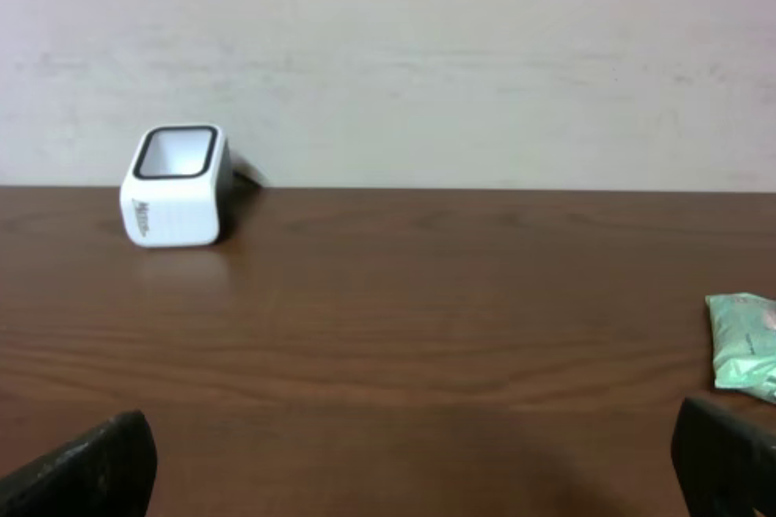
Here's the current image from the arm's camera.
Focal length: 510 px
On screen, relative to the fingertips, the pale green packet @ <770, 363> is higher.
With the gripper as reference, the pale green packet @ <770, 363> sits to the right.
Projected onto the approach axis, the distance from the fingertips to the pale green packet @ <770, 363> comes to 19.1 centimetres.
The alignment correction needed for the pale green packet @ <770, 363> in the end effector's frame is 22.6 centimetres right and 11.3 centimetres down.
